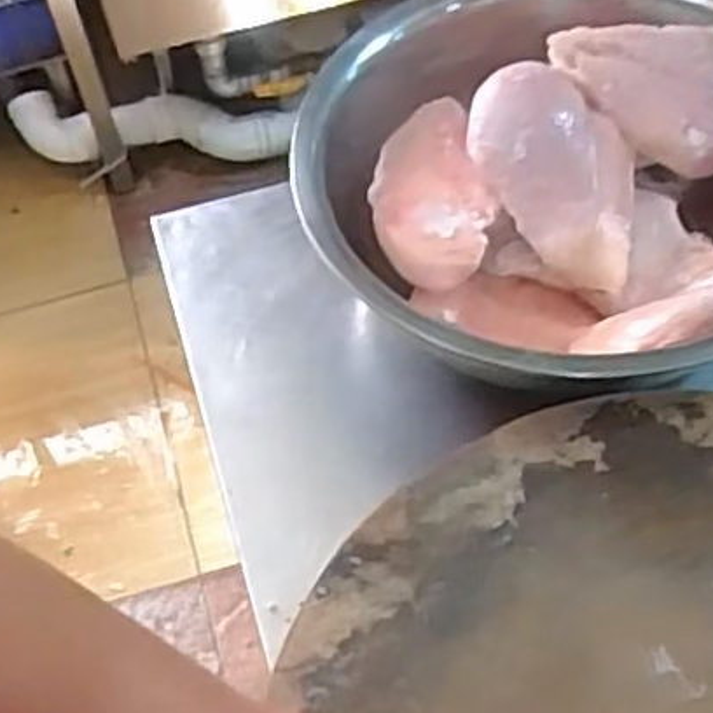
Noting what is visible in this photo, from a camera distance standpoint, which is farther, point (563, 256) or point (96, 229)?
point (96, 229)

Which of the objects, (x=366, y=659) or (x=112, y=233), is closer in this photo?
(x=366, y=659)

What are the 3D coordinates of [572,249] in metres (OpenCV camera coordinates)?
(0.141, -0.068, 0.690)

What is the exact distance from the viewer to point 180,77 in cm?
189.4

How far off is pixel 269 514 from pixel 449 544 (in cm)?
16.2

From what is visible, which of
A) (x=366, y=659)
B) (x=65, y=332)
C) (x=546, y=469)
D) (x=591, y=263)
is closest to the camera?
(x=366, y=659)

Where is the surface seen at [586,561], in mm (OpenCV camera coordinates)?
(124, 111, 549)

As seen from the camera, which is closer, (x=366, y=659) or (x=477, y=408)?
(x=366, y=659)

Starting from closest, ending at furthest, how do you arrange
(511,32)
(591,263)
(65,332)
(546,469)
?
(546,469) < (591,263) < (511,32) < (65,332)

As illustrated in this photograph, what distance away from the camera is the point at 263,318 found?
2.488ft

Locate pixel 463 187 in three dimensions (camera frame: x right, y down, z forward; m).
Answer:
(0.072, -0.111, 0.712)

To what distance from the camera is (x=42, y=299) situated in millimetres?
1873

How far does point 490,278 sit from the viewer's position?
2.366ft

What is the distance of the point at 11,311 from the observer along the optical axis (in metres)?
1.881

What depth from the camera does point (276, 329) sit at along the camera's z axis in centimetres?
75.2

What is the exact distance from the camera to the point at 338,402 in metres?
0.723

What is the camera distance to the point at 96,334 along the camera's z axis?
1801 millimetres

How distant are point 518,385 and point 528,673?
220mm

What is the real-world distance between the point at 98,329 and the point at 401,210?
47.20 inches

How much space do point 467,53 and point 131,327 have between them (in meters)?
1.123

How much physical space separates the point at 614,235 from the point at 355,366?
194 mm

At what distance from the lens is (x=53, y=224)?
6.498 ft

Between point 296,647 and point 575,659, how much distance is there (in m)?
0.146
